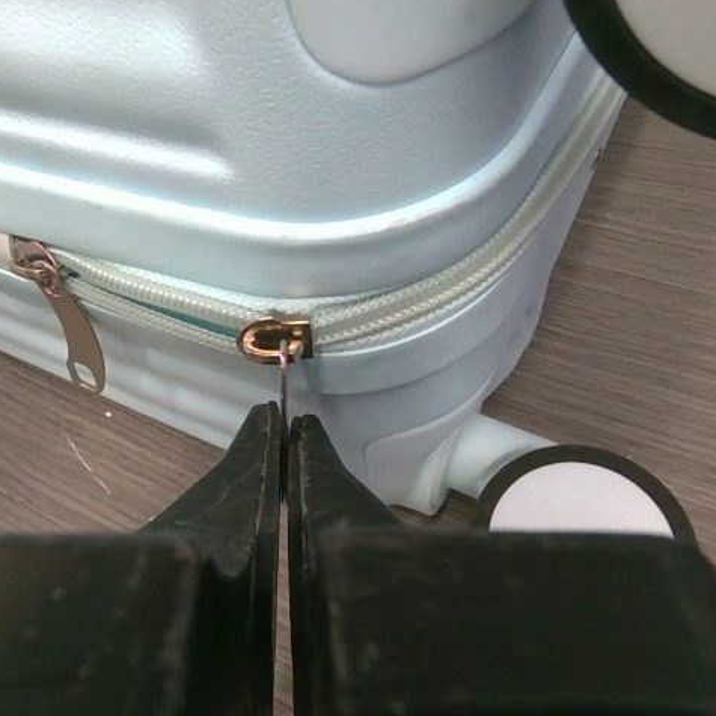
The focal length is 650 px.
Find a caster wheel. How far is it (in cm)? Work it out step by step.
Pixel: (573, 489)
Edges: (487, 484), (673, 496)
Size in pixels = sqrt((673 - 487)^2 + (496 - 484)^2) = 186 px
True size ≈ 4.7 cm
Depth = focal length * true size / size in pixels = 650 * 4.7 / 186 = 16.4 cm
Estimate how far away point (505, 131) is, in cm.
11.5
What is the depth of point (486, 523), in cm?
17.4
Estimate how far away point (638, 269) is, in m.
0.27
